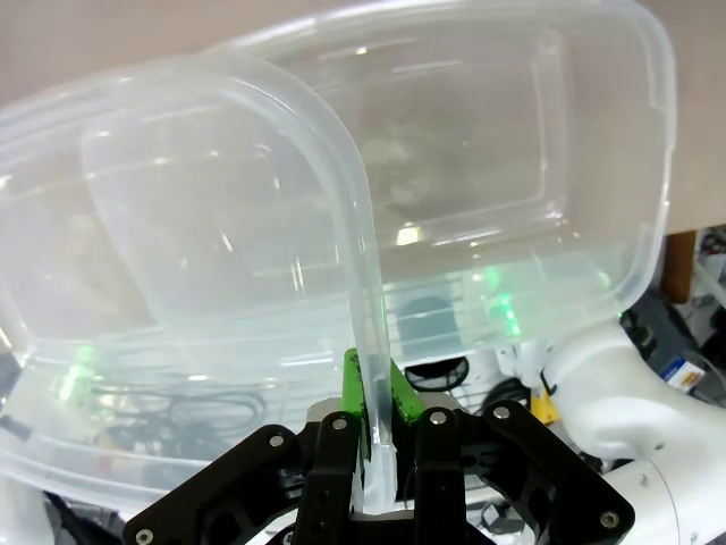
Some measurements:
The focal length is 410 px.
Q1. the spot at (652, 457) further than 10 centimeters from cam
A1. Yes.

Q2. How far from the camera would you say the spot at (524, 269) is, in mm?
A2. 345 millimeters.

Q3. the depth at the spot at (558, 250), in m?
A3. 0.334 meters.

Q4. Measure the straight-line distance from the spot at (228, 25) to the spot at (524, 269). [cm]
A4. 30.5 centimeters.

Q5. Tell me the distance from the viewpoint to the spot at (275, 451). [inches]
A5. 3.8 inches.

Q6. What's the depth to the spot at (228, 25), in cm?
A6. 22.7 centimeters.

